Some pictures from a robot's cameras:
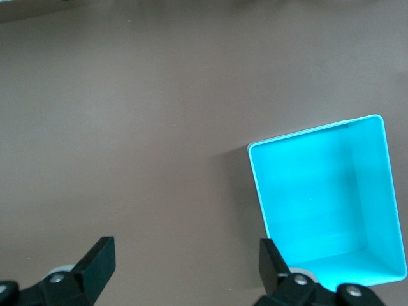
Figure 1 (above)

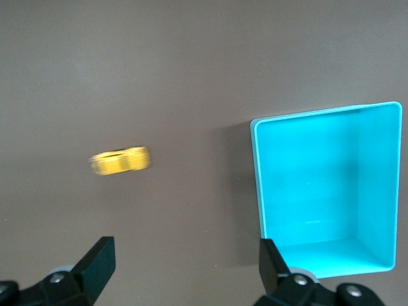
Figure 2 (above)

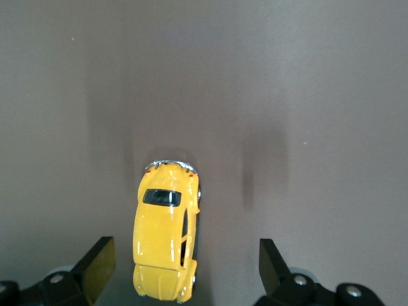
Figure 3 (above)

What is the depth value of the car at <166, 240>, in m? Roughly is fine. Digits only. 0.16
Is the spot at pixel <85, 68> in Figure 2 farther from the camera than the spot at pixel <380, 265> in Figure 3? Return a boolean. True
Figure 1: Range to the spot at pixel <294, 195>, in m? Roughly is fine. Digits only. 0.55
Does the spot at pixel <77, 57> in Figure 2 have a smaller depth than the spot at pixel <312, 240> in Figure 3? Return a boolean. False
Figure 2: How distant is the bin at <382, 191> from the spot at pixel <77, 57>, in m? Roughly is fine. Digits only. 0.64
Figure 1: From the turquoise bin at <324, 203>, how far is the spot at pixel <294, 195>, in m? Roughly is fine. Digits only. 0.07
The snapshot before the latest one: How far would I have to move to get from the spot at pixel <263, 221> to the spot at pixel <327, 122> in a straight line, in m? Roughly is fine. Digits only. 0.24
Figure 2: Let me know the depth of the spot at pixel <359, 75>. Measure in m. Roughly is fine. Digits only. 0.48
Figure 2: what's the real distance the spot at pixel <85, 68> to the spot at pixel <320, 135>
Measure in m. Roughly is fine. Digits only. 0.49
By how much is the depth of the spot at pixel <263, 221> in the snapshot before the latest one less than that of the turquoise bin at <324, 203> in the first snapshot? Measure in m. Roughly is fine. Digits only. 0.08
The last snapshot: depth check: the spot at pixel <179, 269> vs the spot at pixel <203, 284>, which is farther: spot at pixel <203, 284>
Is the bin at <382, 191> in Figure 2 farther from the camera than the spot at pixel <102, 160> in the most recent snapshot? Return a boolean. True
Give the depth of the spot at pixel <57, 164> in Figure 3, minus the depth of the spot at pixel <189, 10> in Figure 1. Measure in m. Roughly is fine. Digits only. -0.30
